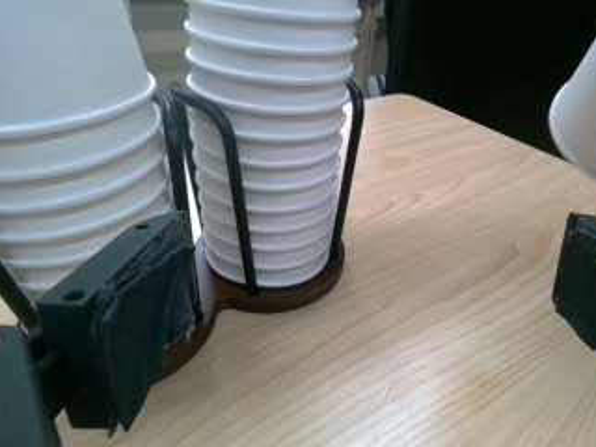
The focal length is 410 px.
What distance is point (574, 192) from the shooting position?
0.388 meters

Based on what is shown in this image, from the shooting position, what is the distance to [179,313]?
0.091m

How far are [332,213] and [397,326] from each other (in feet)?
0.269

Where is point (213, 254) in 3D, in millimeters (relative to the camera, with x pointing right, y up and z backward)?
(-53, -20, -263)

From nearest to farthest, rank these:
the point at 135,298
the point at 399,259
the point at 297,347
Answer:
1. the point at 135,298
2. the point at 297,347
3. the point at 399,259

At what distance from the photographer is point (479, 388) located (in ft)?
0.695

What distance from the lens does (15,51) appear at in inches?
5.14

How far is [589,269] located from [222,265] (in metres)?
0.211

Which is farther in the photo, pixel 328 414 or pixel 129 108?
pixel 328 414

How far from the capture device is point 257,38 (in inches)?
6.91

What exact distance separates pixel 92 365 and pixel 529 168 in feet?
1.562

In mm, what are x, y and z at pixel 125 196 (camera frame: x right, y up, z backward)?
(-69, 11, -170)

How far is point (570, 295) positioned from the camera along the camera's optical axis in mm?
86

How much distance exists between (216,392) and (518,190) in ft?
1.117

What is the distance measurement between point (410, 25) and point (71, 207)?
1.536m

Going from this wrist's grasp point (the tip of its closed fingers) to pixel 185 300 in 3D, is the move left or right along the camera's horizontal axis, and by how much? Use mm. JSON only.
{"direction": "left", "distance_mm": 44}

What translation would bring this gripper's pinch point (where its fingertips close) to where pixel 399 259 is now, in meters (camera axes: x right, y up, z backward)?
(0.058, -0.020, -0.188)

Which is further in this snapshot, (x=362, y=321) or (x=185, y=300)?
(x=362, y=321)

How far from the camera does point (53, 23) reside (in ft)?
0.438

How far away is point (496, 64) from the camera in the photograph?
1.224m

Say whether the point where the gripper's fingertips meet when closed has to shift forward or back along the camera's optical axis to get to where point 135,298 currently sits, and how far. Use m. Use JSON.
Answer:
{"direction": "back", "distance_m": 0.037}

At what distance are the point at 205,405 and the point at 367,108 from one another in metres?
0.469

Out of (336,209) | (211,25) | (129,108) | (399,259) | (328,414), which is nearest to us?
(129,108)

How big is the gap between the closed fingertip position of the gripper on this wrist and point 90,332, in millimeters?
70

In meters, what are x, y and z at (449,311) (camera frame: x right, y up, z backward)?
(0.100, -0.058, -0.257)

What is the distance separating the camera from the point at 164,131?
181mm

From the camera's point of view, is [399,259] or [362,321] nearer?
[362,321]
